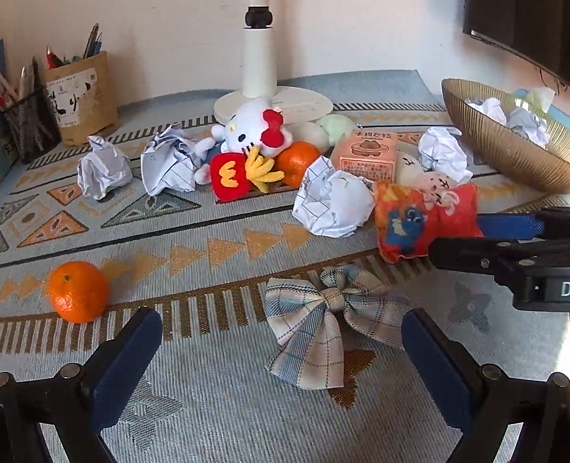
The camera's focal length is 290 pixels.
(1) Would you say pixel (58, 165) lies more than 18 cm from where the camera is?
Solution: yep
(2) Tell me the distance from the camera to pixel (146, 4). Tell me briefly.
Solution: Maybe 28.2 cm.
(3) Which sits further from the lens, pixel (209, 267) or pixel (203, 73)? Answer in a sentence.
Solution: It's pixel (203, 73).
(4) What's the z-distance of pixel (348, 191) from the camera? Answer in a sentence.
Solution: I'd say 17.7 cm.
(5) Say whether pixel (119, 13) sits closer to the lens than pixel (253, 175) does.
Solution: nope
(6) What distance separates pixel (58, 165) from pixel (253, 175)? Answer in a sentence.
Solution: That's roughly 28.2 cm.
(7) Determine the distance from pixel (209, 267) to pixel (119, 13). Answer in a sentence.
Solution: I get 40.1 cm.
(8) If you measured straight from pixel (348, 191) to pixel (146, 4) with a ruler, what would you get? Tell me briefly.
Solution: Close to 39.8 cm.
